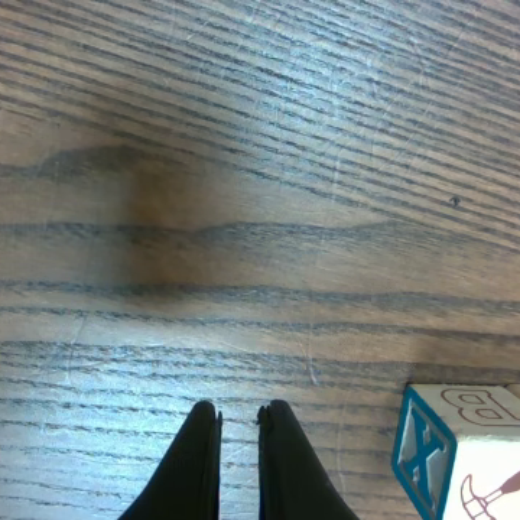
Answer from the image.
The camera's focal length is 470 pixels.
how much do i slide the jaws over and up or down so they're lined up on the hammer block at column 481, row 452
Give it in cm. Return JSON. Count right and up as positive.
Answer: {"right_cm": 6.0, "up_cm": -1.8}
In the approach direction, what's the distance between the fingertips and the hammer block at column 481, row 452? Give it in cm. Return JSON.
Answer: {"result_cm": 0.9}
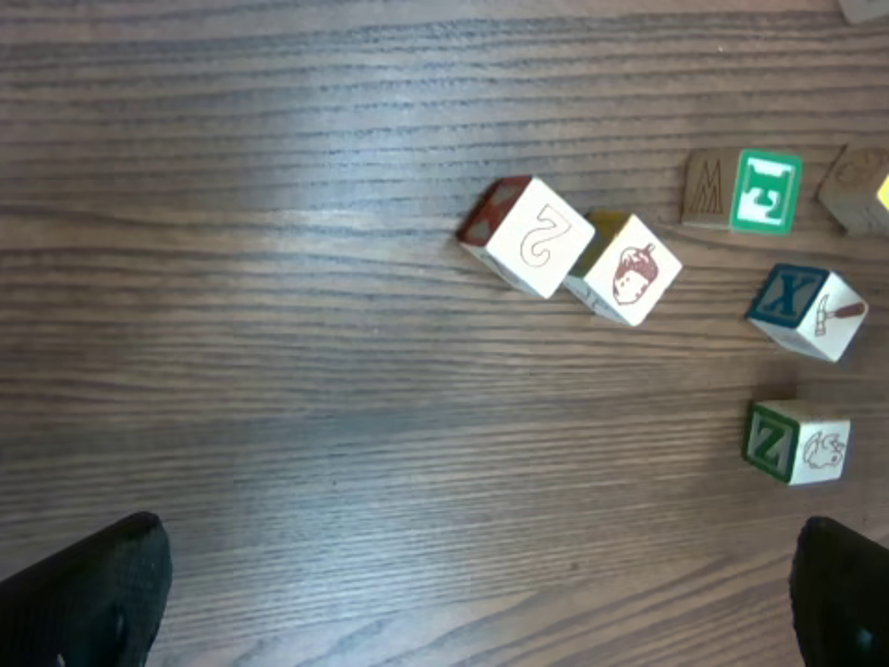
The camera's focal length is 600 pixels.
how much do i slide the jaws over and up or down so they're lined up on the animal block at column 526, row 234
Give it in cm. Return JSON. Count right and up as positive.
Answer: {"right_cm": 1.9, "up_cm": 1.4}
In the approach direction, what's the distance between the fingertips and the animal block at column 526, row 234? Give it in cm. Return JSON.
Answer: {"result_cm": 12.3}
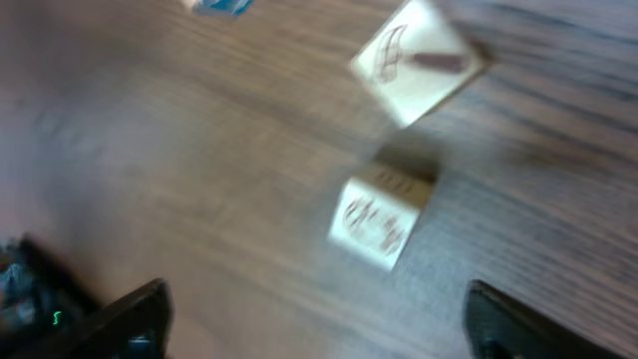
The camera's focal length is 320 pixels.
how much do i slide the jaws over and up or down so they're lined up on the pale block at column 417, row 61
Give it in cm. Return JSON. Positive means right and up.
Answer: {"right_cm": 3.2, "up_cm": 6.2}
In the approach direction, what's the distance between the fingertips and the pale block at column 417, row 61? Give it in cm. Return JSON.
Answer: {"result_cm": 3.6}
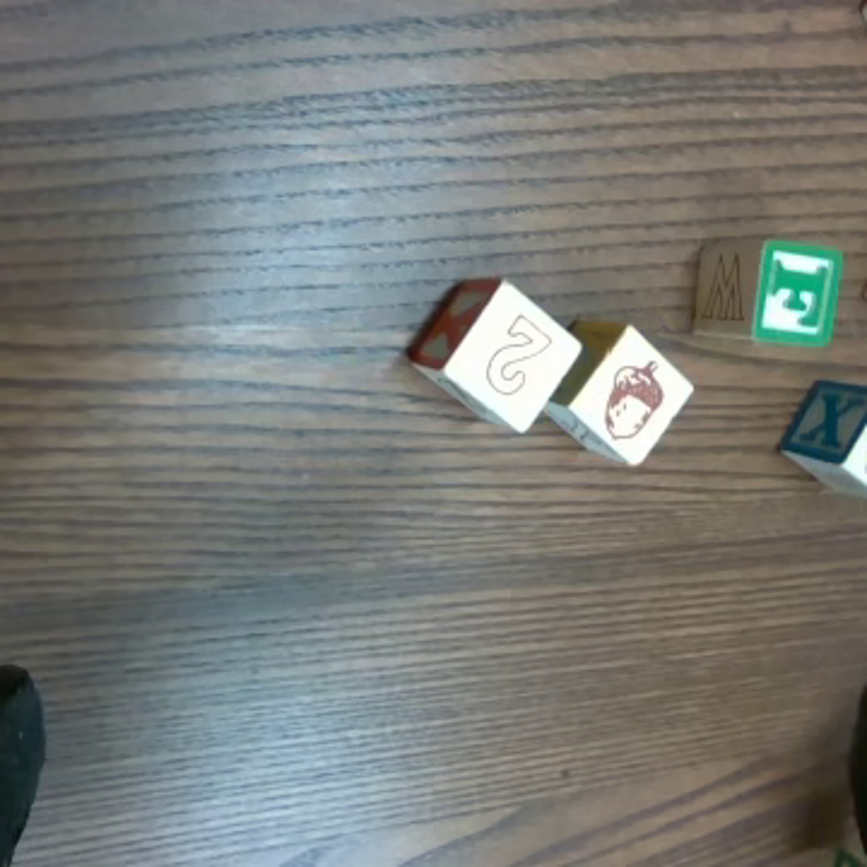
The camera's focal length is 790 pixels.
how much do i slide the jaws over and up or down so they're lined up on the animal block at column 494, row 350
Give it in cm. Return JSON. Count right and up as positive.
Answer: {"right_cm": 1.6, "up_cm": 0.2}
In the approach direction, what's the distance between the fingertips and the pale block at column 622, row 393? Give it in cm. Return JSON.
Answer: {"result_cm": 13.3}
